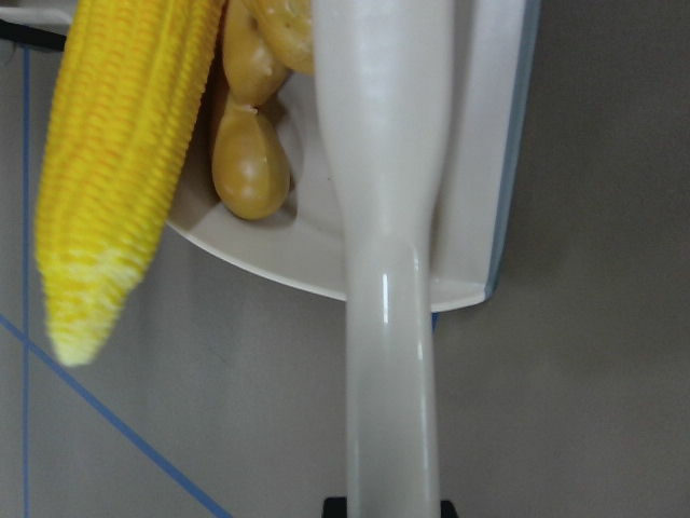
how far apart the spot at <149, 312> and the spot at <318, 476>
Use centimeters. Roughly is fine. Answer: approx. 17 centimeters
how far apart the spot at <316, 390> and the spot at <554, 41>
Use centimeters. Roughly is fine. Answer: approx. 20 centimeters
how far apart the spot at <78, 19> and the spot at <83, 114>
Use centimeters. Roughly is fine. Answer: approx. 4 centimeters
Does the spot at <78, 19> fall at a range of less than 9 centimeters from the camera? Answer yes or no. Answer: no
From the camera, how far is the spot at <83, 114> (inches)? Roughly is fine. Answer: approx. 7 inches
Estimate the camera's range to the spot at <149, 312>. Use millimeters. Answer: approx. 352 millimeters
